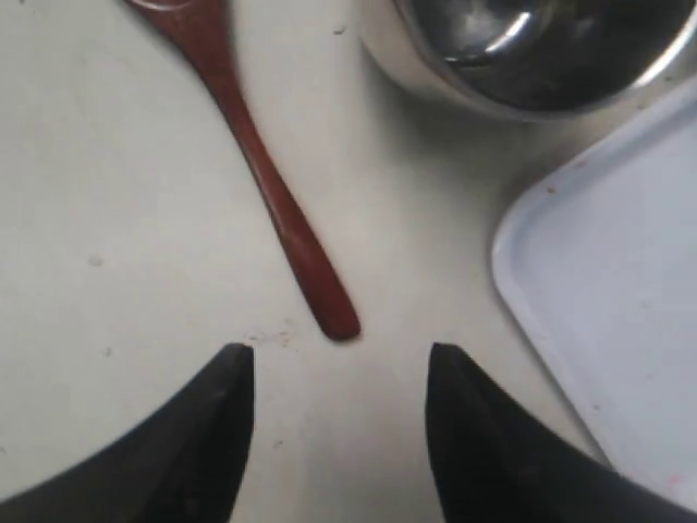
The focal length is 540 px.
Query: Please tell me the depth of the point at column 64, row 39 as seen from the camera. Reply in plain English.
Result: The point at column 64, row 39 appears at a camera distance of 16.8 centimeters.
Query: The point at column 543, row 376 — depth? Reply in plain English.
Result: The point at column 543, row 376 is at a depth of 22.7 centimeters.
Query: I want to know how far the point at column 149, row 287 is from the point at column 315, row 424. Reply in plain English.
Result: The direct distance between the point at column 149, row 287 and the point at column 315, row 424 works out to 8.9 centimeters.
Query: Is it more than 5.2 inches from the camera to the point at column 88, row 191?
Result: Yes
